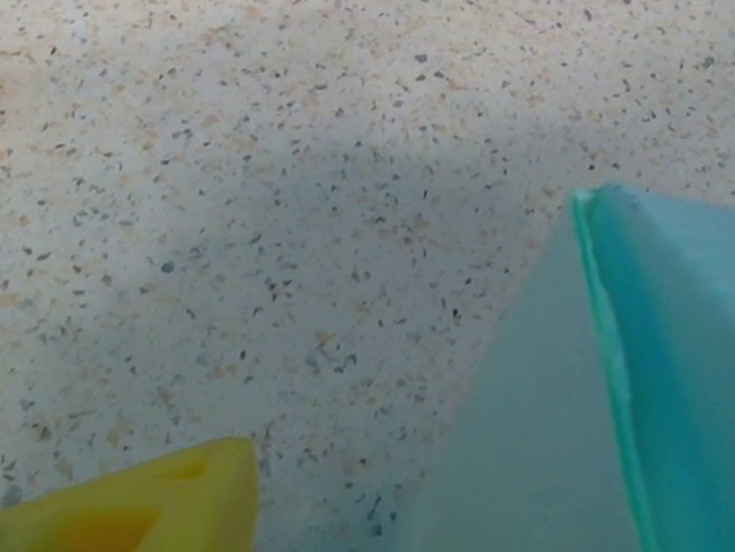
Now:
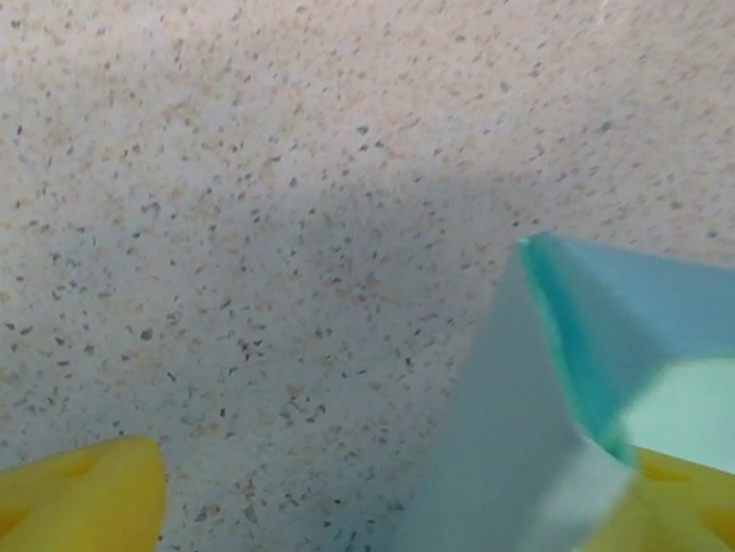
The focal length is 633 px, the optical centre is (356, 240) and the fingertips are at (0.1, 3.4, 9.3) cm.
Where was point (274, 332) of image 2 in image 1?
[306, 272]
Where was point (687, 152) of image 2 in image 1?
out of view
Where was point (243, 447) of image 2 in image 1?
[262, 394]
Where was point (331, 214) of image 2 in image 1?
[378, 148]
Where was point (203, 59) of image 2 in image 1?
out of view
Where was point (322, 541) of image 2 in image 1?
[343, 503]
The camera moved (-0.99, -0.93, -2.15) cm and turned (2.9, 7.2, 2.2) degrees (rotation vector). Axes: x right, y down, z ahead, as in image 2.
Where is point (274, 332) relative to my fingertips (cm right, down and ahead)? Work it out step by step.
Same point in image 1: (306, 272)
Lens distortion: small
Without the rotation = (306, 272) rotated by (-2.9, -7.2, -2.2) degrees = (226, 309)
Shift in x = 226 - 274 = -48 px
Pixels from centre = 226 - 356 = -130 px
Depth = (focal length × move right - pixels from centre × move ahead) / shift = (633 × (-0.99) - (-130) × (-2.15)) / (-48) = (-626.67 - 279.5) / (-48) = -906.17 / (-48) = 18.9 cm
Right of the camera = (x - centre x) × depth / focal length = (274 - 356) × 18.9 / 633 = -2.4 cm
Down from the camera = (y - centre y) × depth / focal length = (332 - 240) × 18.9 / 633 = 2.7 cm
From the fingertips = (right, down, depth) - fingertips = (-2.4, 2.7, 18.9) - (0.1, 3.4, 9.3) = (-2.5, -0.7, 9.6) cm
Is that point where the fingertips would close? no
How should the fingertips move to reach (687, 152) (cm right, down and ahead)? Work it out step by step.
Same point in image 1: out of view, so can't triangulate
Depth by eye ≈ 27.3 cm
Right of the camera = (x - centre x) × depth / focal length = (687 - 356) × 27.3 / 633 = 14.3 cm
Down from the camera = (y - centre y) × depth / focal length = (152 - 240) × 27.3 / 633 = -3.8 cm
From the fingertips = (right, down, depth) - fingertips = (14.3, -3.8, 27.3) - (0.1, 3.4, 9.3) = (14.2, -7.2, 18.0) cm
Is that point where the fingertips would close? no
